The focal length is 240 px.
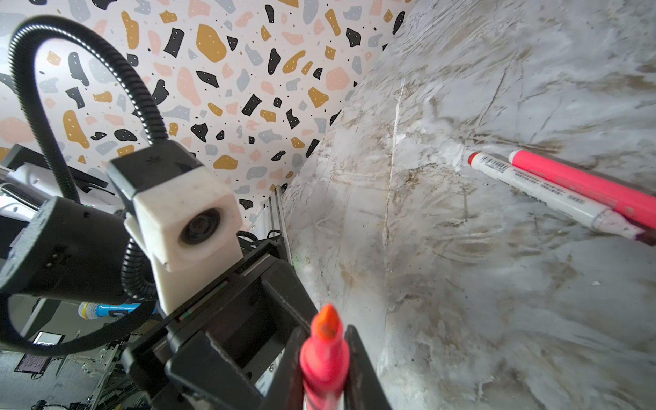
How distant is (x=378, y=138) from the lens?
0.40 m

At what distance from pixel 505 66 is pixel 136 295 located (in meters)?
0.39

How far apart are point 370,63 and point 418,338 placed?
593mm

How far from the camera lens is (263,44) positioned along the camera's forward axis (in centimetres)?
53.0

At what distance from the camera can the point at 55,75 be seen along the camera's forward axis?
46.7cm

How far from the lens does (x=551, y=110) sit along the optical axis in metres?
0.21

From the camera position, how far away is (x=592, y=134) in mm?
183

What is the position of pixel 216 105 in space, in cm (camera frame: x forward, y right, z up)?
(56.2, -26.9, 22.4)

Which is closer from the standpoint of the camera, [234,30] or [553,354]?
[553,354]

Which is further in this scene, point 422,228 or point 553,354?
point 422,228

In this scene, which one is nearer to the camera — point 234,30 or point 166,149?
point 166,149

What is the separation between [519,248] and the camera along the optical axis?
0.19m

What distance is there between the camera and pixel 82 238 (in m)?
0.14

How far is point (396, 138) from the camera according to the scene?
36.3 centimetres

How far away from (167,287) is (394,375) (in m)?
0.20

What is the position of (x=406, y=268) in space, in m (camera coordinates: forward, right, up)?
(0.256, 0.084, -0.064)

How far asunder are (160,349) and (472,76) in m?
0.39

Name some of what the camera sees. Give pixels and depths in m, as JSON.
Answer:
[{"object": "white pen", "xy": [538, 192], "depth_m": 0.180}]
